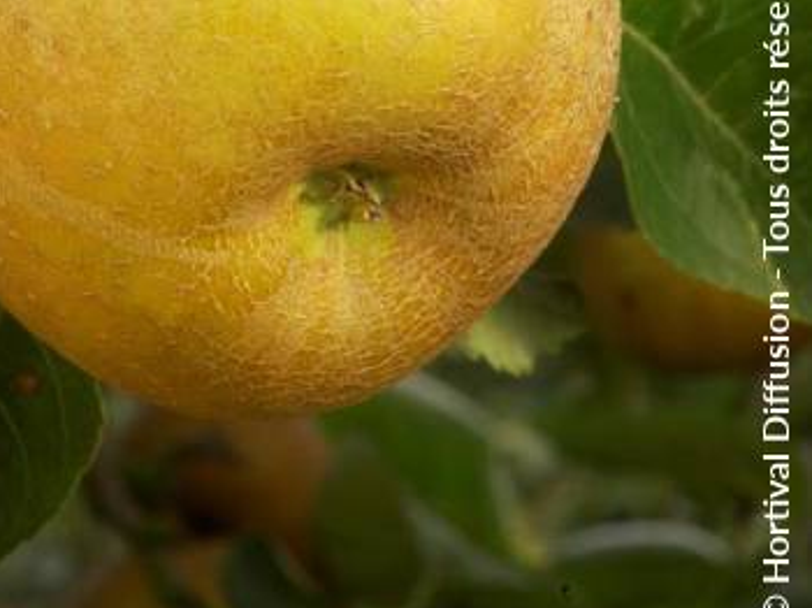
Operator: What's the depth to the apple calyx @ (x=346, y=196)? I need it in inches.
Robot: About 11.6 inches from the camera.
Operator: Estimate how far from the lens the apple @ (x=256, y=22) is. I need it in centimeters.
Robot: The depth is 27.4 centimeters.
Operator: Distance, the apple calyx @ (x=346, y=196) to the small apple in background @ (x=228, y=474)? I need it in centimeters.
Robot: The distance is about 33.2 centimeters.
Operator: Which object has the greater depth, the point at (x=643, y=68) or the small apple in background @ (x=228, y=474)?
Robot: The small apple in background @ (x=228, y=474) lies farther out.
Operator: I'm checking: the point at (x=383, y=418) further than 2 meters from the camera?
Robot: No.
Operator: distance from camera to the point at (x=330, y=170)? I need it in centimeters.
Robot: Maybe 29.2 centimeters.
